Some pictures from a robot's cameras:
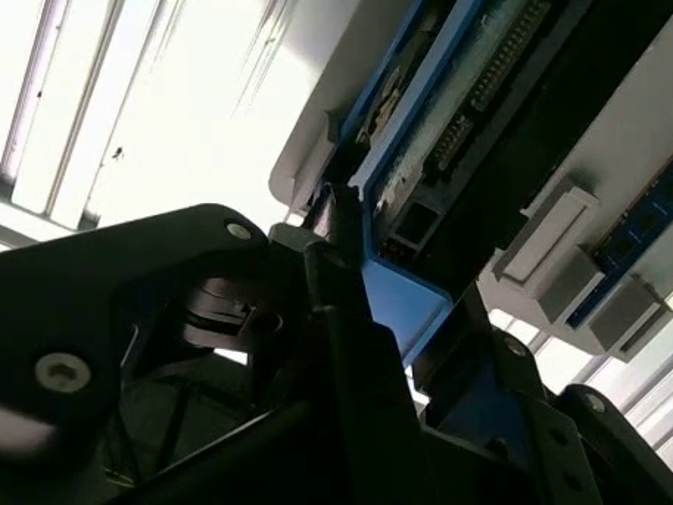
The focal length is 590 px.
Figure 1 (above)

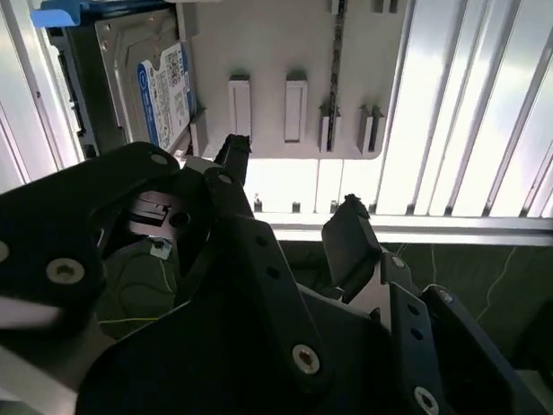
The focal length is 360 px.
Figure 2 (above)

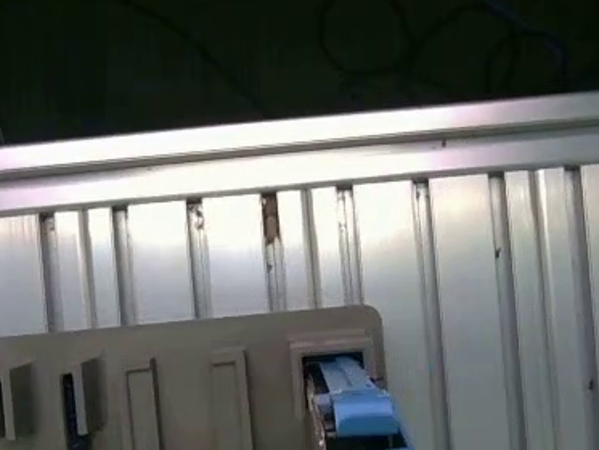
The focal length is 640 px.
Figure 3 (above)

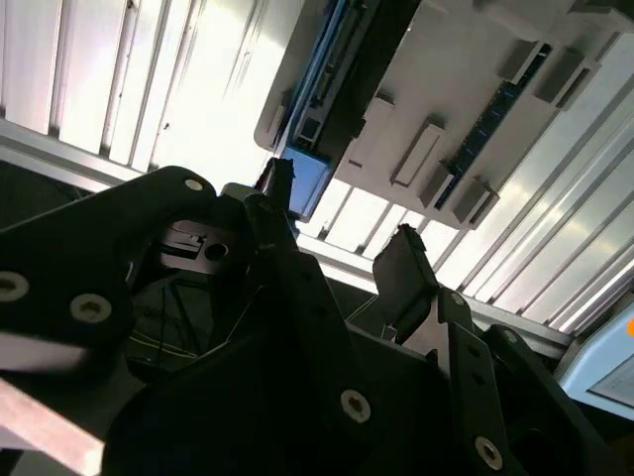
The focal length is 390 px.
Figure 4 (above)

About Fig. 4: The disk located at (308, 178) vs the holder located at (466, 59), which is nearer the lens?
The disk.

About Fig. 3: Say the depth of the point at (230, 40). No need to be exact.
1201 mm.

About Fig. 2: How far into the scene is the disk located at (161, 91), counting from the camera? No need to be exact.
219 mm.

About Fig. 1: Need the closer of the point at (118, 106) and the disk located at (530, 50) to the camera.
The disk located at (530, 50).

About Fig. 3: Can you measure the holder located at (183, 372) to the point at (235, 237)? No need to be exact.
75 mm.

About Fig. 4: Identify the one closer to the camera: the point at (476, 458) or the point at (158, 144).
The point at (476, 458).

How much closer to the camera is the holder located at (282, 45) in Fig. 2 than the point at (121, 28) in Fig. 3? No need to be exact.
923 mm.

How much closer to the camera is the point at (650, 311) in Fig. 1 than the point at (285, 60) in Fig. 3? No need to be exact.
922 mm.

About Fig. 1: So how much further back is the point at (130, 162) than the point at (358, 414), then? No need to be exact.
198 mm.

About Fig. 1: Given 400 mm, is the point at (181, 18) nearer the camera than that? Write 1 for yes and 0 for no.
1

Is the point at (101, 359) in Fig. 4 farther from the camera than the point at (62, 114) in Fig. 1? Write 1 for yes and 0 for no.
0

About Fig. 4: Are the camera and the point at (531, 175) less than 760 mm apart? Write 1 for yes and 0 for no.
1

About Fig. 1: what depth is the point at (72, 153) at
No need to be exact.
271 mm.

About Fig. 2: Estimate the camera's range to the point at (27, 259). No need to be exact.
58 mm.

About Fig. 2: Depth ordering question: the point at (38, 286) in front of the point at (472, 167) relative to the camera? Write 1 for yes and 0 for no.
1

